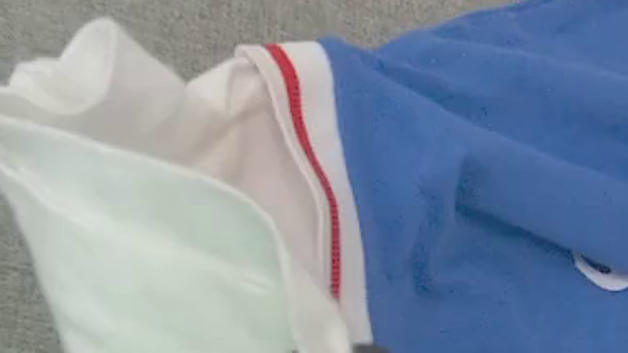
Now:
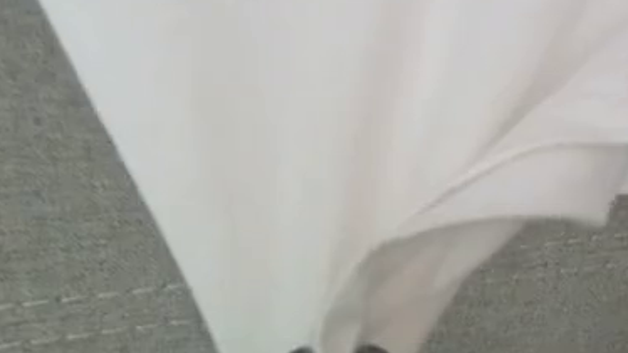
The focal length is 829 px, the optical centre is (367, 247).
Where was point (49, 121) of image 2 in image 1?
out of view
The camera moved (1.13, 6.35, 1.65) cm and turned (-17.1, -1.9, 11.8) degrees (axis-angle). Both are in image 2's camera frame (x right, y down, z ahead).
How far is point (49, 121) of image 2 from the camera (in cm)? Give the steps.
In image 1: out of view, so can't triangulate
Depth by eye ≈ 14.7 cm
